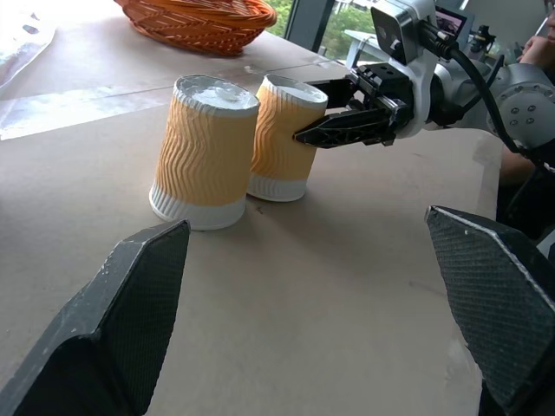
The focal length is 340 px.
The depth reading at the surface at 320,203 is 29.5cm.
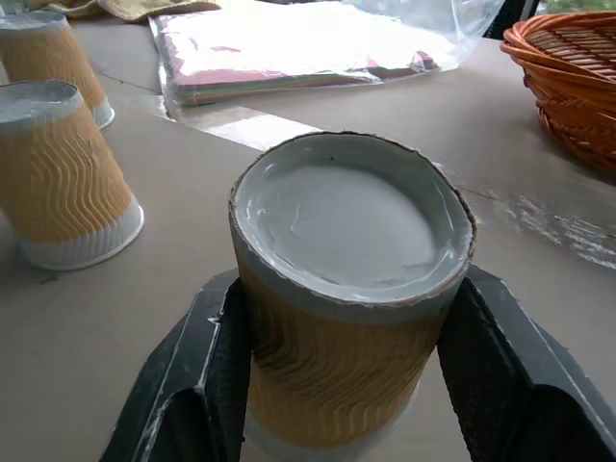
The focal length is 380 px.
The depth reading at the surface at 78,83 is 29.9cm.
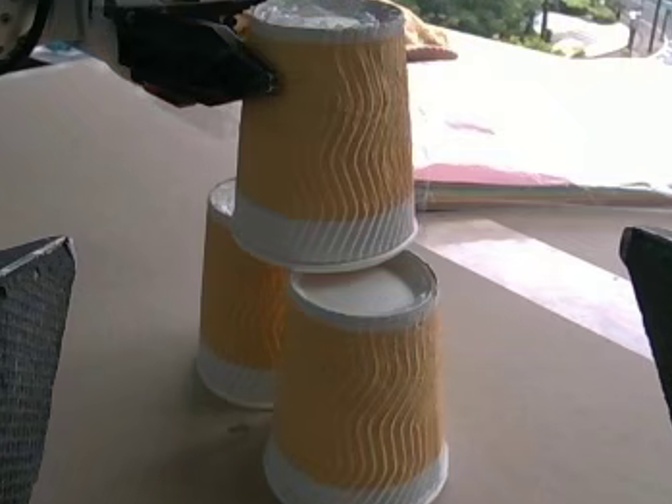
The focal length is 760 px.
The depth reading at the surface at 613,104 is 59.4cm.
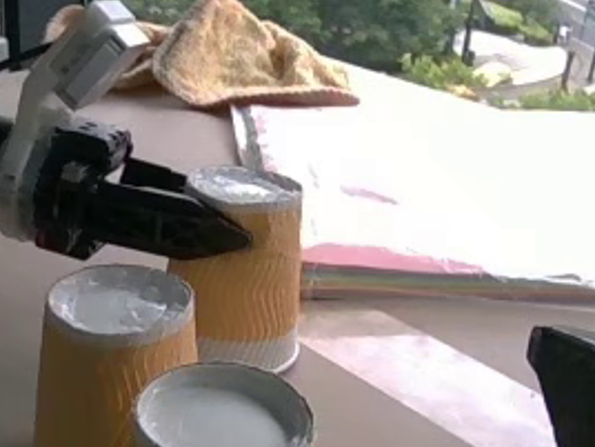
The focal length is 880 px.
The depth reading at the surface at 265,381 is 27.1cm.
